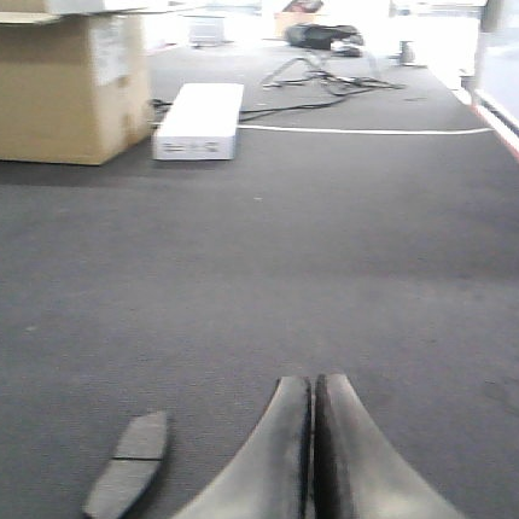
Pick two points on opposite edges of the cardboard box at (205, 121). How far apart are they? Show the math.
Actual span ≈ 14.3 cm
Endpoints: (163, 121), (237, 121)
Apparent span = 237 - 163 = 74 px
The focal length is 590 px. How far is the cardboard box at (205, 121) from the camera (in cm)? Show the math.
Distance = focal length * actual span / apparent span = 590 * 14.3 / 74 = 114.0 cm
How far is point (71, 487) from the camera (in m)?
0.393
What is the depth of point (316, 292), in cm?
64.0
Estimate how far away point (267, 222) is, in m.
0.824
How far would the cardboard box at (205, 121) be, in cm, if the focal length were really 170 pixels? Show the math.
Distance = focal length * actual span / apparent span = 170 * 14.3 / 74 = 32.9 cm
